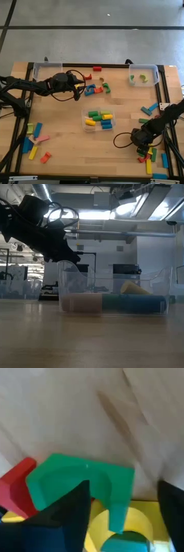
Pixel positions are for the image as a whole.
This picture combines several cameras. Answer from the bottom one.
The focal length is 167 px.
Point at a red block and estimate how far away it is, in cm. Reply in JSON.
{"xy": [17, 490], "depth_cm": 11.4}
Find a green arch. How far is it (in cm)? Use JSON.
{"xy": [65, 473], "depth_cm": 10.9}
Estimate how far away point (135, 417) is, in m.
0.088
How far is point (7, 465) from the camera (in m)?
0.146
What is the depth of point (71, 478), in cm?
11.0
